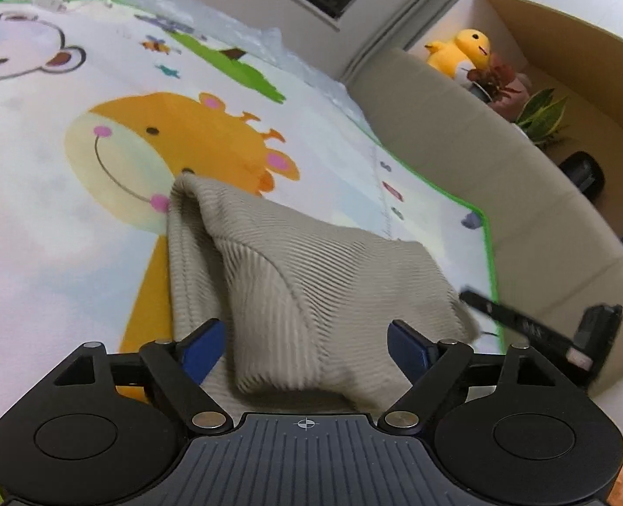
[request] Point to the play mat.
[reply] [42, 202]
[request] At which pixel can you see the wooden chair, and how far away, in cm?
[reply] This image doesn't seem to have a wooden chair in it.
